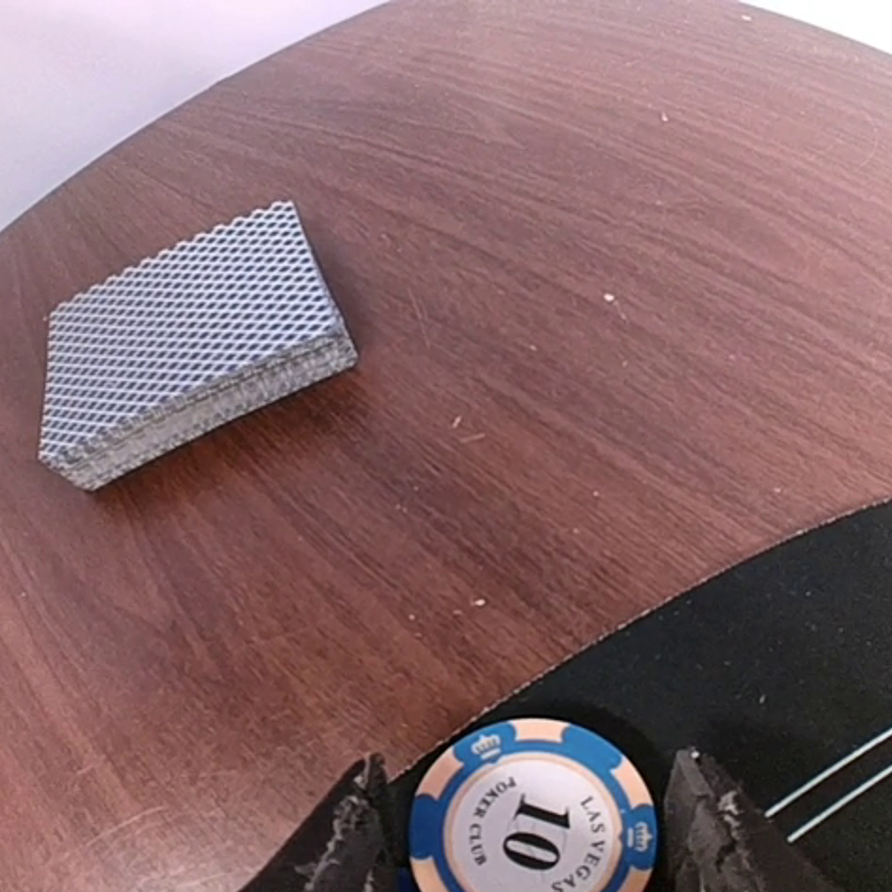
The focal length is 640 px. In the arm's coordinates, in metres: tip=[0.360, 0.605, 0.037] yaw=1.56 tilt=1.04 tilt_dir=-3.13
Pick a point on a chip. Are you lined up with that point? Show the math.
Chip: pixel (532, 811)
Where the gripper would land if lowered vertically: (532, 790)
Gap right in the picture ≈ -0.001 m
Gap up in the picture ≈ -0.003 m
Picture right, in the arm's axes = (cos(yaw), sin(yaw)) = (cos(1.56), sin(1.56)) = (0.011, 1.000)
Picture up, in the arm's axes = (-sin(yaw), cos(yaw)) = (-1.000, 0.011)
Move = gap right × picture right + gap up × picture up = -0.001 × (0.011, 1.000) + (-0.003) × (-1.000, 0.011) = (0.003, -0.001) m
New position = tip + move = (0.360, 0.605) + (0.003, -0.001) = (0.363, 0.604) m
Length of the move = √(0.003² + (-0.001)²) = 0.003 m
Lined up (within 0.02 m)? 0.003 < 0.02, so yes
